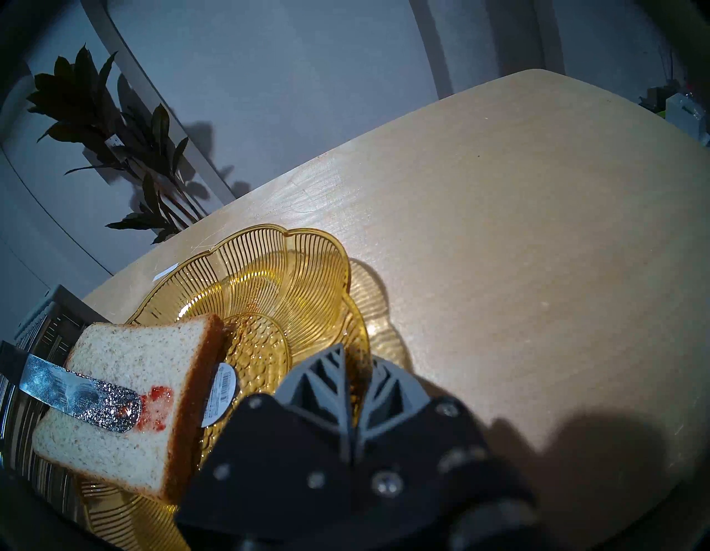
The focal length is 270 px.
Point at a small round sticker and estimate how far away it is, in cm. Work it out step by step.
Location: (225, 379)
Opposite edges: (212, 423), (230, 365)
Size in the image = √((230 − 212)² + (423 − 365)²) = 61 px
Real size ≈ 3.4 cm
Depth = focal length × real size / size in the image = 270 × 3.4 / 61 = 15.0 cm
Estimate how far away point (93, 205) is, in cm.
149.8
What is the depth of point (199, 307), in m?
0.189
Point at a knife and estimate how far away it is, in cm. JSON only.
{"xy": [109, 406], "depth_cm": 13.7}
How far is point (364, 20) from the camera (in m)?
1.007
